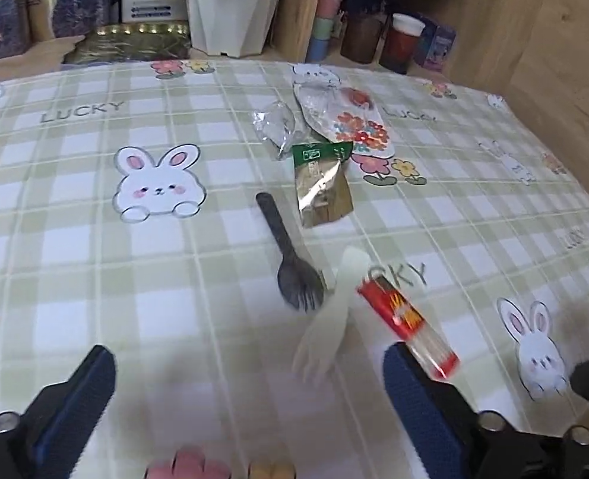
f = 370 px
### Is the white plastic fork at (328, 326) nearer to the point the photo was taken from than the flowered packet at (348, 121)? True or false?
True.

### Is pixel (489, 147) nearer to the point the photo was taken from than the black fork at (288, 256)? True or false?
False.

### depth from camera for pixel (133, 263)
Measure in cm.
21.7 cm.

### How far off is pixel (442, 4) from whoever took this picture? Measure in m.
0.687 m.

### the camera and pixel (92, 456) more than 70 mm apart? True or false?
True.

